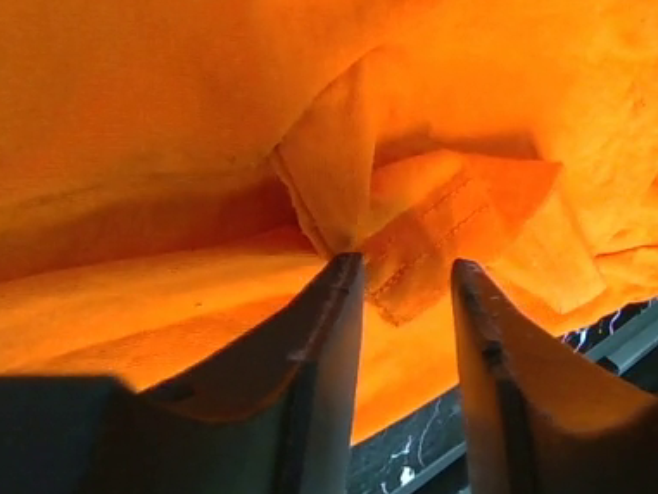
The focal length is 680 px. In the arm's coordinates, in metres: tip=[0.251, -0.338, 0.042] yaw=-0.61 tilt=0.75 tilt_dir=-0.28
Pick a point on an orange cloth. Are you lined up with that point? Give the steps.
Orange cloth: at (430, 18)
Going straight down, the gripper lands at: (389, 262)
Gap right in the picture ≈ 0.020 m
Gap up in the picture ≈ 0.050 m
Picture right, in the arm's axes = (cos(yaw), sin(yaw)) = (cos(-0.61), sin(-0.61)) = (0.820, -0.573)
Picture up, in the arm's axes = (-sin(yaw), cos(yaw)) = (0.573, 0.820)
Move = gap right × picture right + gap up × picture up = 0.020 × (0.820, -0.573) + 0.050 × (0.573, 0.820) = (0.045, 0.030) m
New position = tip + move = (0.251, -0.338) + (0.045, 0.030) = (0.296, -0.308) m
Length of the move = √(0.045² + 0.030²) = 0.054 m
Lined up (within 0.02 m)? 0.054 ≥ 0.02, so no
